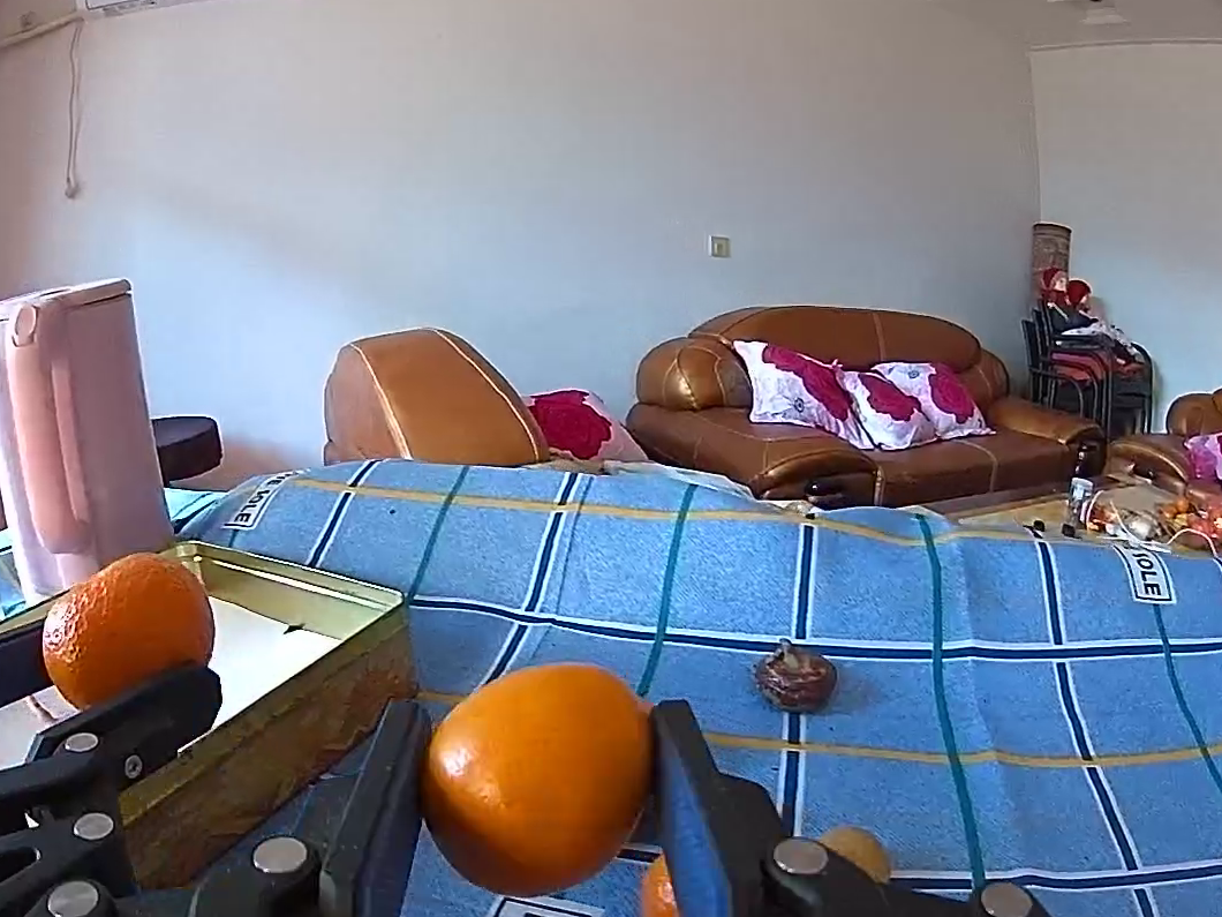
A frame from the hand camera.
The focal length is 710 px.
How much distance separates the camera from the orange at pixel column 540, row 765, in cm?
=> About 9.8 cm.
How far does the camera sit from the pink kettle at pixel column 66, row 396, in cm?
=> About 37.8 cm.
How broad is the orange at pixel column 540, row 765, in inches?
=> About 1.5 in.
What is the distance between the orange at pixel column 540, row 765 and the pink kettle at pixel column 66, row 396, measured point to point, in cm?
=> About 43.0 cm.
